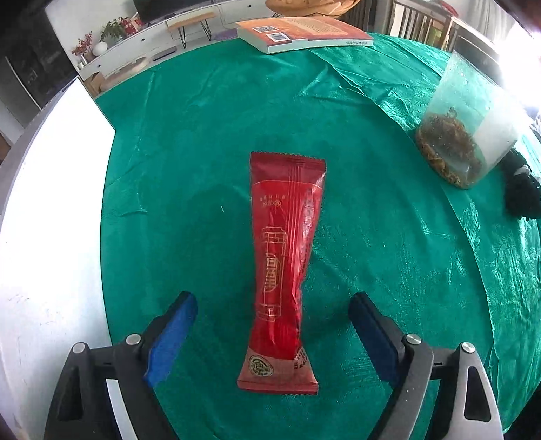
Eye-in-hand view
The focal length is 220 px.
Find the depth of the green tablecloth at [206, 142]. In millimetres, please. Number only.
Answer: 178
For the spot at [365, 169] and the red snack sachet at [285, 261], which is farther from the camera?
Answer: spot at [365, 169]
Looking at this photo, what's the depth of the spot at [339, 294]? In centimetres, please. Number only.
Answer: 11.9
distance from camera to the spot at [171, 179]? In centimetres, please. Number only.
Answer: 16.4
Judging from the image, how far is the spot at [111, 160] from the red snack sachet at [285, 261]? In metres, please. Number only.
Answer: 0.222
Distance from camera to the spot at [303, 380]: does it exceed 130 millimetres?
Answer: No
